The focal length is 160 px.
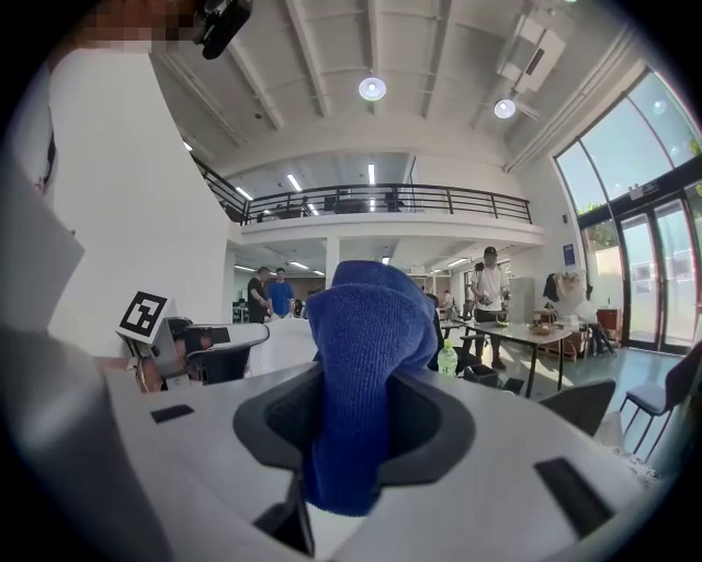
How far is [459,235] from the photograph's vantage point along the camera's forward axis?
306.0cm

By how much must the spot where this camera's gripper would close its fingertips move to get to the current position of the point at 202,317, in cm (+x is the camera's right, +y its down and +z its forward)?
(-151.2, 31.7, 118.4)

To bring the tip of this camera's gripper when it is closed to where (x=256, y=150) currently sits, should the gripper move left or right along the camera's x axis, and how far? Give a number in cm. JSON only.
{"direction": "left", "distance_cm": 300.3}

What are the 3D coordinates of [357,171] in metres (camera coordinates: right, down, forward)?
(0.098, -3.951, 5.368)

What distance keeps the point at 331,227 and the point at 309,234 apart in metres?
0.487

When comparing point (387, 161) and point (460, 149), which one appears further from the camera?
point (387, 161)

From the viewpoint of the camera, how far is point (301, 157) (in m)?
3.856

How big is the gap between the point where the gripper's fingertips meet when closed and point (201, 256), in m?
1.951

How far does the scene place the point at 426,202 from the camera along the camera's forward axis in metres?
3.516

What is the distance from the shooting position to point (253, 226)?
3.435 m

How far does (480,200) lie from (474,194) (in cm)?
21.1

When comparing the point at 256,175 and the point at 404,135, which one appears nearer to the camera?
the point at 404,135

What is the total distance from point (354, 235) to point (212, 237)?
2.448 meters

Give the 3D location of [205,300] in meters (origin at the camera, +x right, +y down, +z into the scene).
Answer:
(-1.515, 0.199, 1.348)

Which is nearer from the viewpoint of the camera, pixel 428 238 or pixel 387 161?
pixel 428 238

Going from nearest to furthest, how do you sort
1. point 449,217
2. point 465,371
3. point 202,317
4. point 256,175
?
point 465,371 < point 202,317 < point 449,217 < point 256,175

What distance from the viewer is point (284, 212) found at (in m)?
3.812

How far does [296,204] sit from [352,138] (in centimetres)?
233.5

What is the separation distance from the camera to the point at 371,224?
3.245m

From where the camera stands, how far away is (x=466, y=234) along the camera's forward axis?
3032 mm

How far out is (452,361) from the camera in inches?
18.48

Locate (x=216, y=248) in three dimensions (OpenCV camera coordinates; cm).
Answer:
(-151.8, -35.5, 150.1)

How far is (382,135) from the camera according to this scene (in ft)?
11.582

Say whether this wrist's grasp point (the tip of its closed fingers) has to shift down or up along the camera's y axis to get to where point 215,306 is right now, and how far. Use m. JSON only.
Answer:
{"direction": "down", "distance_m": 0.231}

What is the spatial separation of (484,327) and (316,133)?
5719 mm

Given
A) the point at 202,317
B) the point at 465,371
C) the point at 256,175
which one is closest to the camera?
the point at 465,371

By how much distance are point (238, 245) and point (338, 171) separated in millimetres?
4261
